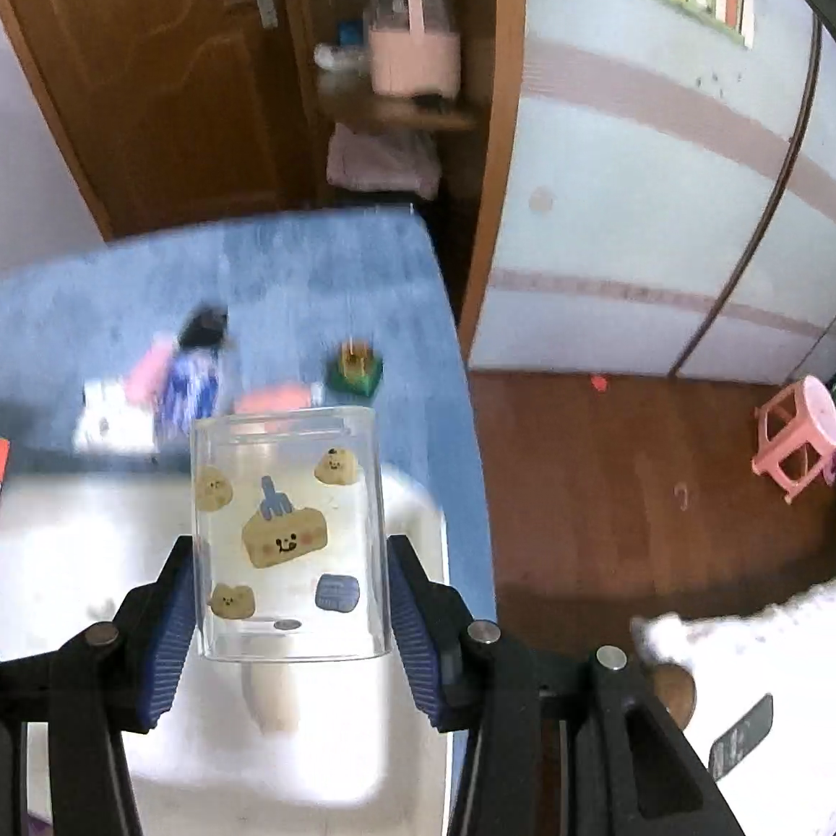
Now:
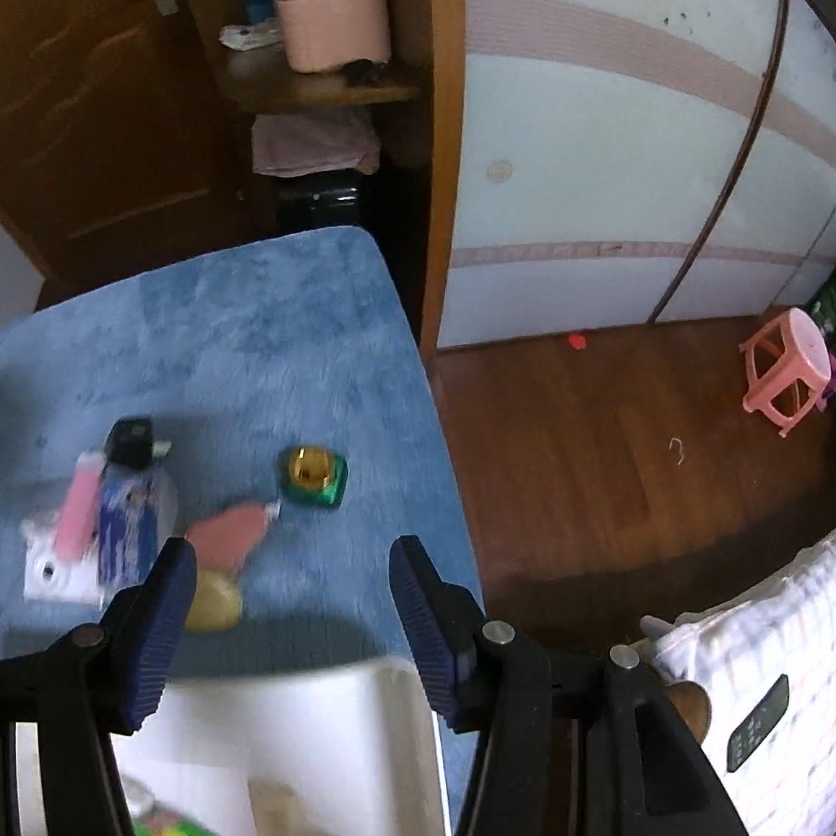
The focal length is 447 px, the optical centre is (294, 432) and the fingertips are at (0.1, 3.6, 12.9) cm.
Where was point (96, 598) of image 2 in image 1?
[149, 447]
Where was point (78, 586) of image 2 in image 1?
[132, 438]
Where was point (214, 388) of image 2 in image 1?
[279, 309]
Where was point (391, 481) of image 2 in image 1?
[418, 390]
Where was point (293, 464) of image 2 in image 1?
[341, 354]
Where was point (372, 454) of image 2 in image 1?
[403, 370]
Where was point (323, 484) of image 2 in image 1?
[361, 374]
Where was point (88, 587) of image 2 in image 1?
[143, 438]
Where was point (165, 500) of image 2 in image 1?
[227, 372]
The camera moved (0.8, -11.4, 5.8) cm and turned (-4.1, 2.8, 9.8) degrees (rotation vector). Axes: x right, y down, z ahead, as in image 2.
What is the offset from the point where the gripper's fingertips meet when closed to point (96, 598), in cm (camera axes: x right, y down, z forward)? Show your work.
In image 1: (149, 447)
Lens distortion: too large to triangulate
Estimated depth ≈ 30.0 cm
Right of the camera ≈ -15.1 cm
Down from the camera ≈ 12.7 cm
Offset = (right, down, depth) - fingertips = (-15.1, 12.7, 30.0) - (0.1, 3.6, 12.9) = (-15.2, 9.1, 17.1) cm
Would closing now pinch that exact spot? no
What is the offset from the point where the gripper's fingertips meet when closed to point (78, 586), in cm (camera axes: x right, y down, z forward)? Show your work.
In image 1: (132, 438)
Lens distortion: too large to triangulate
Estimated depth ≈ 30.6 cm
Right of the camera ≈ -16.9 cm
Down from the camera ≈ 12.1 cm
Offset = (right, down, depth) - fingertips = (-16.9, 12.1, 30.6) - (0.1, 3.6, 12.9) = (-17.0, 8.5, 17.7) cm
Would closing now pinch that exact spot? no
